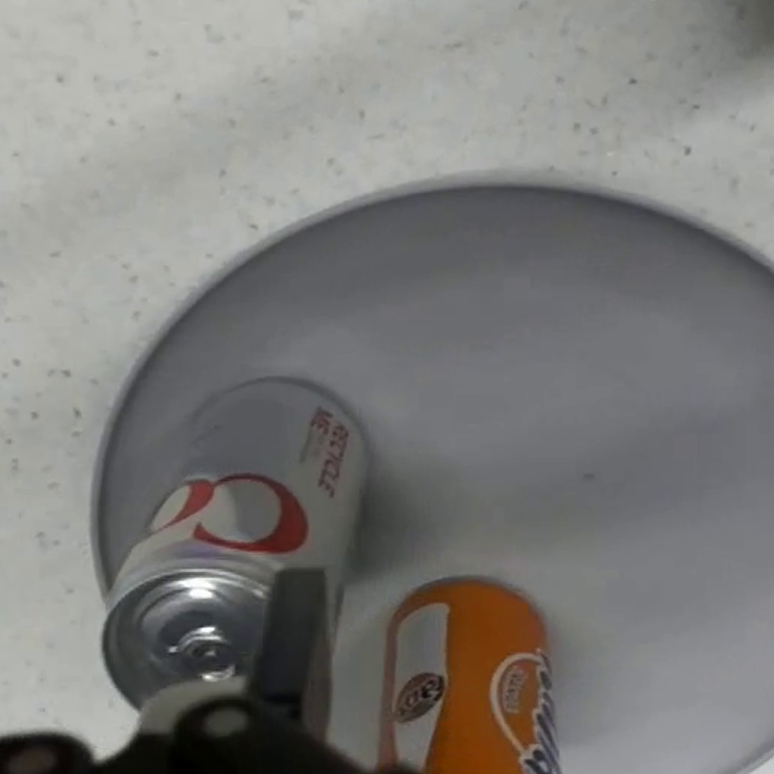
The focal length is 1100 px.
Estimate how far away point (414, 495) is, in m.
0.366
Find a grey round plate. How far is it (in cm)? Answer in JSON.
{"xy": [611, 399], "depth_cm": 34.5}
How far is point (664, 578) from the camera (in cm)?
37.9
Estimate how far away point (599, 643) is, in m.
0.396
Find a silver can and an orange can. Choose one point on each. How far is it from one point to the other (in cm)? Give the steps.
Silver can: at (257, 515), depth: about 27.5 cm
Orange can: at (471, 685), depth: about 33.4 cm
Offset in the image plane: about 7.8 cm
Depth offset = 33.4 - 27.5 = 5.9 cm
Straight-line distance = sqrt(offset in the image plane^2 + depth offset^2) = sqrt(7.8^2 + 5.9^2) = 9.8 cm
